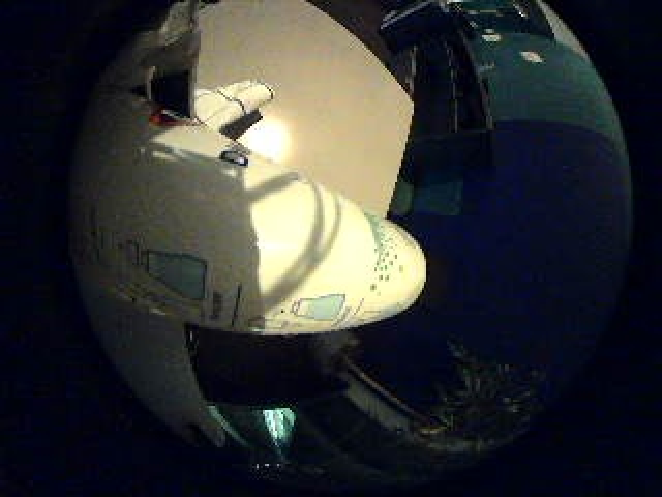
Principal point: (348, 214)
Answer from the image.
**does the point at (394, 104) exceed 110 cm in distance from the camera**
No.

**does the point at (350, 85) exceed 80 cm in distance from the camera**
No.

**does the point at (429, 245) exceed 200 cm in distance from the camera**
No.

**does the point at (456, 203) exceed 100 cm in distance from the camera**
Yes.

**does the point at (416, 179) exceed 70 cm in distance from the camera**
Yes.

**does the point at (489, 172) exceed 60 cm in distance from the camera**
Yes.

